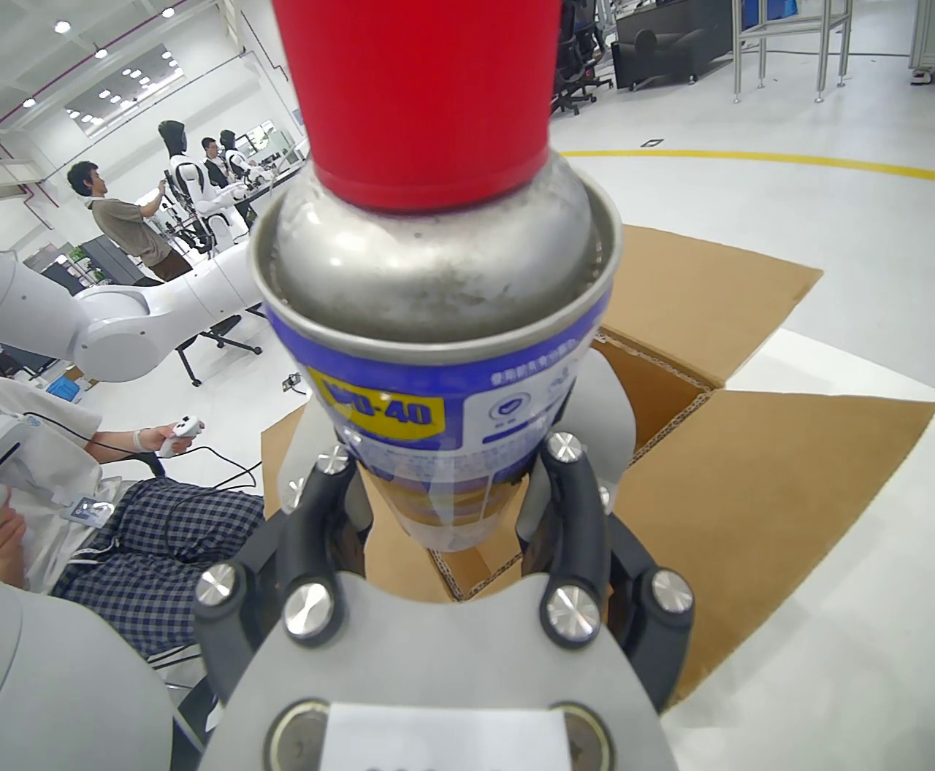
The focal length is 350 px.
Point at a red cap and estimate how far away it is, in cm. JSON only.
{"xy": [424, 103], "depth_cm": 3.9}
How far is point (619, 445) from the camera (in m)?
0.092
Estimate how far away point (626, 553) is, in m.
0.075
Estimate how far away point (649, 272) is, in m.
0.319
